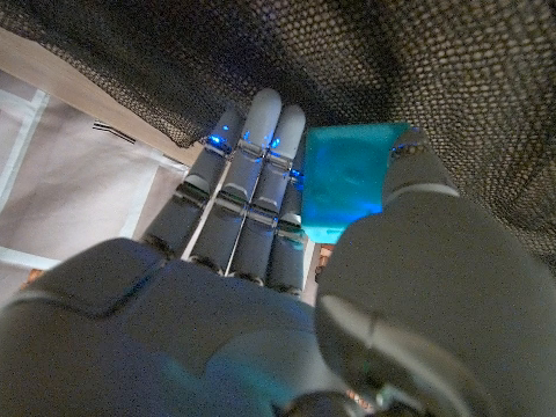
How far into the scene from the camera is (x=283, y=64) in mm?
152

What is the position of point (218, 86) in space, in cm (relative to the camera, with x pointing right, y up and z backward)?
(-4.4, 8.3, -18.9)

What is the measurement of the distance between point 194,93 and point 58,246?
1.120ft

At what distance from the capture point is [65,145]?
37.3 centimetres

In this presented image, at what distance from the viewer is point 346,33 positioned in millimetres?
124

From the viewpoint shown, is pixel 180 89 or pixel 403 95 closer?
pixel 403 95

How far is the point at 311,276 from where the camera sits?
544 millimetres

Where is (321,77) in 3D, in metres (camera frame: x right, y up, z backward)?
(0.024, 0.069, -0.152)

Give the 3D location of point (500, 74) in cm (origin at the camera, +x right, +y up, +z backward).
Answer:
(9.3, 5.2, -11.8)

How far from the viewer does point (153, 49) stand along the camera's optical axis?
0.17 meters

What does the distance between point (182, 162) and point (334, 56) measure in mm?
355

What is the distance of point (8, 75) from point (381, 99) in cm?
50.1

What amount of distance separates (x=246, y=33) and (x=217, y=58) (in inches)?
1.22

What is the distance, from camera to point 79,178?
379 mm

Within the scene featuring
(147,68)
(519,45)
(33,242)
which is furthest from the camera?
(33,242)

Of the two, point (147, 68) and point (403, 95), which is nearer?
point (403, 95)

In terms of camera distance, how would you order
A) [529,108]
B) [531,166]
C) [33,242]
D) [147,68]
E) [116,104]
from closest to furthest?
[529,108] → [531,166] → [147,68] → [116,104] → [33,242]

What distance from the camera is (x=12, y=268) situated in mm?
341

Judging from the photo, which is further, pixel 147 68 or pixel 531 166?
pixel 147 68

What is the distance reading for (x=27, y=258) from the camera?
348 millimetres

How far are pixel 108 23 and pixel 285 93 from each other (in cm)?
12.2

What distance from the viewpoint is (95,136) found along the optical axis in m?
0.39

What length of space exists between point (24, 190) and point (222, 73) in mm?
384
